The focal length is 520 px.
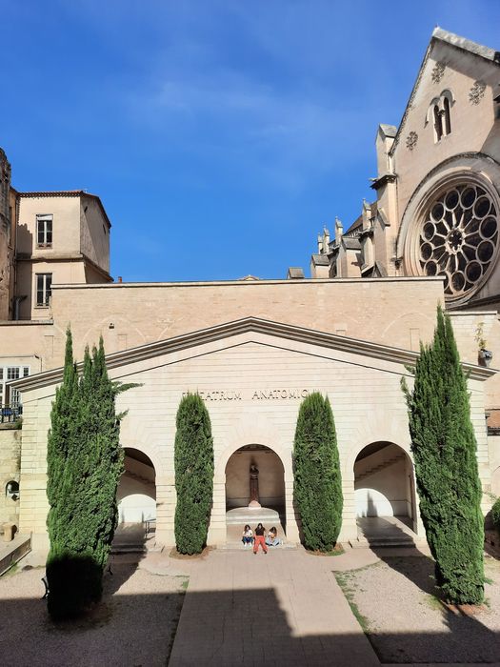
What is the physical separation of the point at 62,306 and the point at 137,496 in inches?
405

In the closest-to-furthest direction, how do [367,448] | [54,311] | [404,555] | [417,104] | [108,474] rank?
[108,474]
[404,555]
[367,448]
[54,311]
[417,104]

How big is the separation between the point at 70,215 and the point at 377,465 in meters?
21.6

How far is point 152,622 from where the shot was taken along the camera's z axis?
12.3 m

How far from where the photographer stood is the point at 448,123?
28297mm

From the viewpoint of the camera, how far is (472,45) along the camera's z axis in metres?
26.7

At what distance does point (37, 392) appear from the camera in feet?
59.6

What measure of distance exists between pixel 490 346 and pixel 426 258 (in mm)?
8003

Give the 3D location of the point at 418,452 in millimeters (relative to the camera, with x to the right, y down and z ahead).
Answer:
(4284, 3014, 13156)

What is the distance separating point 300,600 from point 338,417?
6.65 m

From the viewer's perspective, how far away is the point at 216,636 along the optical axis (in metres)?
11.4

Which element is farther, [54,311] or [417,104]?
[417,104]

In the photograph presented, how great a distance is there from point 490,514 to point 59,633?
1419 centimetres

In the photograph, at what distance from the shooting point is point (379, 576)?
14953 mm

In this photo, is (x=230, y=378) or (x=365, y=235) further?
(x=365, y=235)

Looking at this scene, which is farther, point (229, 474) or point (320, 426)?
point (229, 474)

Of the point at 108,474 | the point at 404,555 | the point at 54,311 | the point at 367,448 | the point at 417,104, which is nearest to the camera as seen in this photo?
the point at 108,474

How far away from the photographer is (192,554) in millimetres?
16750

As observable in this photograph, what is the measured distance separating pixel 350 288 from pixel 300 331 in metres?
7.98

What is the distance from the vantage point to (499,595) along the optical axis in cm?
1339

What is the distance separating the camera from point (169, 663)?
1041 centimetres

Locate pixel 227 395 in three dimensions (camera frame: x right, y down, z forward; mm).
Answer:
(-814, 2222, 18438)

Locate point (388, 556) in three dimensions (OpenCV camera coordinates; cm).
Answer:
(444, 717, 1662)
